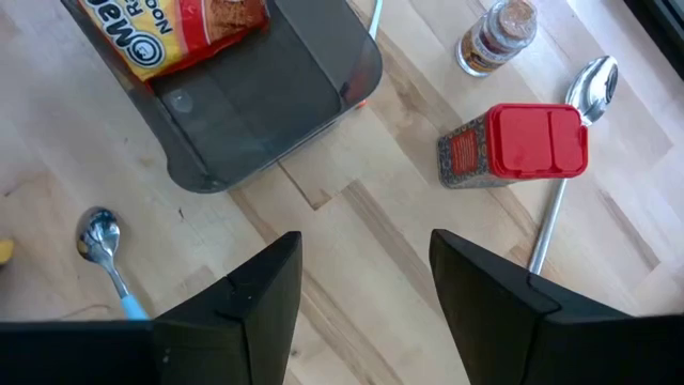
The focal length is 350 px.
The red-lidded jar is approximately 48 mm in width.
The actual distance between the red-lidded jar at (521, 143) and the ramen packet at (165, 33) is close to 239 mm.
